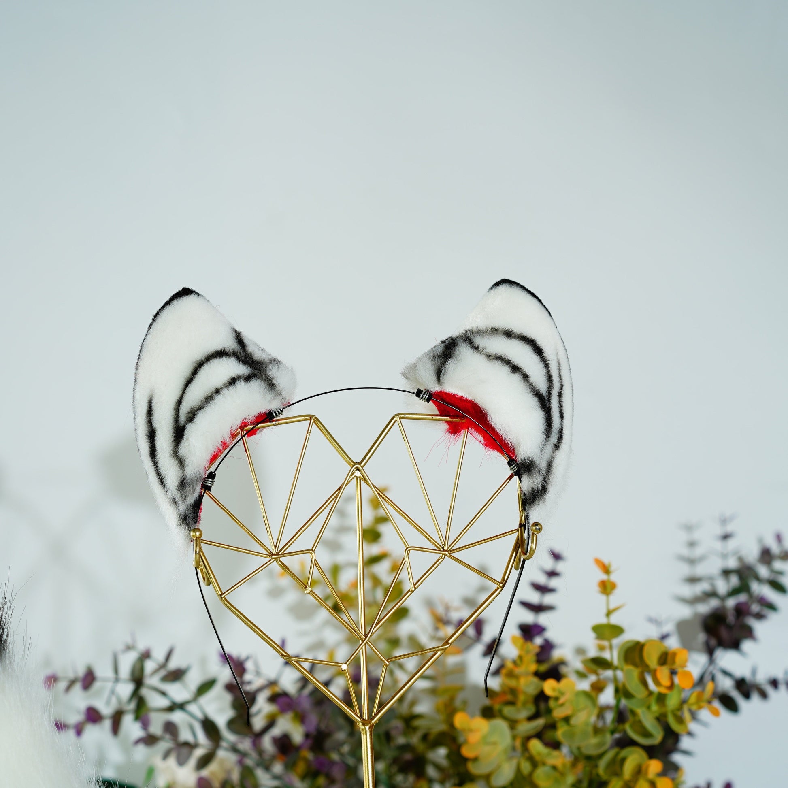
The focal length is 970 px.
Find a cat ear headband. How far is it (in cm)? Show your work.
Pixel: (260, 386)
Edge pixels: (134, 402), (569, 389)
Size in the image = √((569 − 134)² + (402 − 389)²) = 435 px
Physical size ≈ 18.9 cm
Distance from the camera = focal length × physical size ÷ size in the image = 970 × 18.9 ÷ 435 = 42.1 cm
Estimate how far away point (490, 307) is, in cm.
43.6
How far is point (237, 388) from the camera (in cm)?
41.3
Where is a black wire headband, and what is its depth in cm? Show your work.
Pixel: (353, 388)
Edge pixels: (194, 570), (516, 469)
Size in the image = √((516 − 194)² + (570 − 469)²) = 337 px
Physical size ≈ 14.9 cm
Distance from the camera = focal length × physical size ÷ size in the image = 970 × 14.9 ÷ 337 = 42.9 cm
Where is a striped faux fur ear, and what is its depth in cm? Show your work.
Pixel: (198, 399)
Edge pixels: (169, 524), (214, 309)
Size in the image = √((214 − 169)² + (524 − 309)²) = 220 px
Physical size ≈ 9.3 cm
Distance from the camera = focal length × physical size ÷ size in the image = 970 × 9.3 ÷ 220 = 41.0 cm
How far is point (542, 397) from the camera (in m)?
0.426
